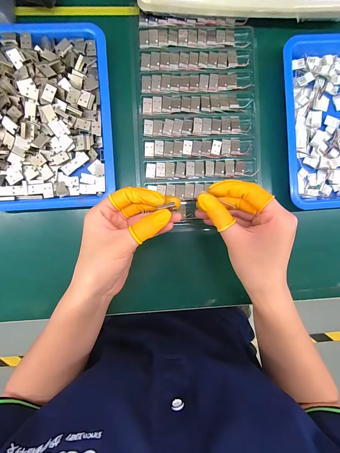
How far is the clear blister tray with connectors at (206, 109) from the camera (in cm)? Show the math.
Opposite edges: (195, 18), (202, 229)
Real size: about 27.2 cm
Apparent size = sqrt((202 - 195)^2 + (229 - 18)^2) = 211 px
Focal length: about 240 px
Distance from the camera = focal length * real size / apparent size = 240 * 27.2 / 211 = 30.9 cm
